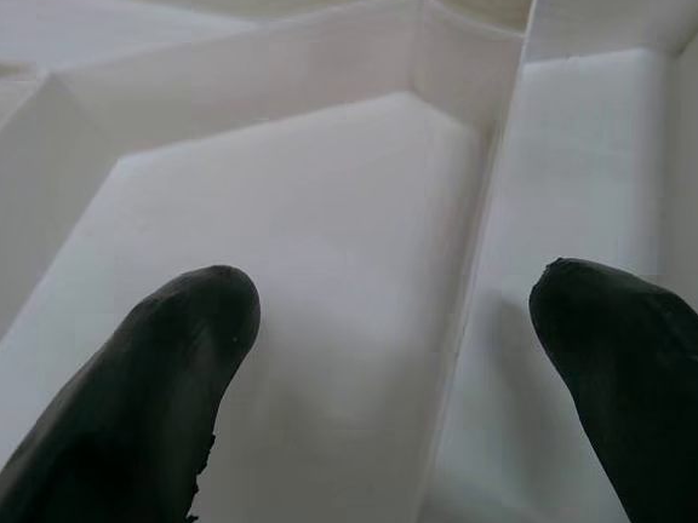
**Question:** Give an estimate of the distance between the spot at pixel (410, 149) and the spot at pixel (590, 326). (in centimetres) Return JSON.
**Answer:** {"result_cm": 9}

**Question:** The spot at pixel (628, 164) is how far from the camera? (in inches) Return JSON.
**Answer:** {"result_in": 6}

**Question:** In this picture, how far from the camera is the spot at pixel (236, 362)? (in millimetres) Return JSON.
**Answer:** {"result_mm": 99}

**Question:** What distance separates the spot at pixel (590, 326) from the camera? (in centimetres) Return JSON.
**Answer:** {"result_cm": 8}

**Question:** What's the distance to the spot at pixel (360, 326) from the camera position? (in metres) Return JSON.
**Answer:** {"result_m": 0.12}

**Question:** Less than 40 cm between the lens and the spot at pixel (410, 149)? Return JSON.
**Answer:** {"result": true}

